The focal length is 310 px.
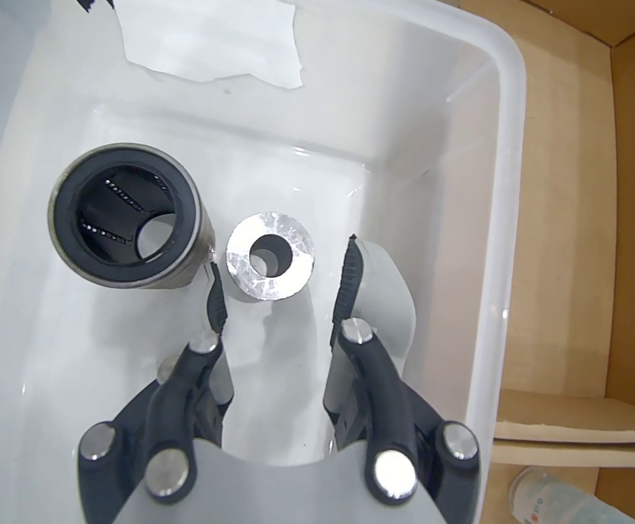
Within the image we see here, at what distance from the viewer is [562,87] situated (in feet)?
0.802

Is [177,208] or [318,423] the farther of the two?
[318,423]

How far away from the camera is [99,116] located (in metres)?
0.163

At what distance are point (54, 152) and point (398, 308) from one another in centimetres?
19.8

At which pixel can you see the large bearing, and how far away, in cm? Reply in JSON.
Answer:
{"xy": [185, 245], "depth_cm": 10.3}

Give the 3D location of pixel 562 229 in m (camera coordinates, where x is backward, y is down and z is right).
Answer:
(-0.232, -0.024, 0.185)

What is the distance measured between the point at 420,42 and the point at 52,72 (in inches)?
6.97

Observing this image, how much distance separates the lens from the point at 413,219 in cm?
15.0

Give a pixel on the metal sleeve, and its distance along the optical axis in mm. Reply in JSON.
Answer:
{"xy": [296, 274], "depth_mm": 131}

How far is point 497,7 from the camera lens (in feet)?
0.771

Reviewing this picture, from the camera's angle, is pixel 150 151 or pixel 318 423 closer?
pixel 150 151

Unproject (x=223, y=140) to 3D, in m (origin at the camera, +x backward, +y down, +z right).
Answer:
(-0.180, -0.074, -0.058)

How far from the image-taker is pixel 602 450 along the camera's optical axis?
0.143 metres

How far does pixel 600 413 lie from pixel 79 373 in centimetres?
30.4

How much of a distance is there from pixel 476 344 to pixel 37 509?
234 mm

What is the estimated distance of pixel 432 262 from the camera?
0.129m

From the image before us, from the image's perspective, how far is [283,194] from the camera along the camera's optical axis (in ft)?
0.611

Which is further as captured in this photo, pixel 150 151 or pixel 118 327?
pixel 118 327

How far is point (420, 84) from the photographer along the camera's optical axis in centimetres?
13.0

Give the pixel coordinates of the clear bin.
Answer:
(492, 214)
